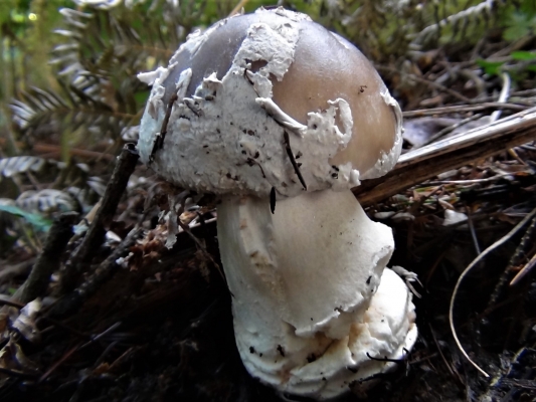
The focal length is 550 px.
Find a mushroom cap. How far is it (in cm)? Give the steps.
Location: (266, 109)
Endpoints: (146, 109), (399, 113)
Span in the image = sqrt((399 - 146)^2 + (113 - 109)^2) = 253 px
Physical span: about 7.7 cm
Distance = focal length * physical span / span in the image = 550 * 7.7 / 253 = 16.7 cm
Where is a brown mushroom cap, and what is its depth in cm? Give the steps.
Location: (306, 82)
Endpoints: (207, 38), (396, 123)
Span in the image = sqrt((396 - 207)^2 + (123 - 38)^2) = 207 px
Physical span: about 6.4 cm
Distance = focal length * physical span / span in the image = 550 * 6.4 / 207 = 17.0 cm
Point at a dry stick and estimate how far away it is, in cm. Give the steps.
Location: (100, 219)
Endpoints: (64, 292), (134, 146)
Span in the image = sqrt((134 - 64)^2 + (292 - 146)^2) = 162 px
Physical span: about 5.9 cm
Distance = focal length * physical span / span in the image = 550 * 5.9 / 162 = 20.0 cm
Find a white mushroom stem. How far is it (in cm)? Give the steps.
Location: (313, 290)
Endpoints: (258, 198), (363, 377)
Span in the image = sqrt((363 - 258)^2 + (377 - 198)^2) = 208 px
Physical span: about 7.1 cm
Distance = focal length * physical span / span in the image = 550 * 7.1 / 208 = 18.8 cm
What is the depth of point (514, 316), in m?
0.207
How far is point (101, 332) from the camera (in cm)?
22.1
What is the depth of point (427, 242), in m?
0.231
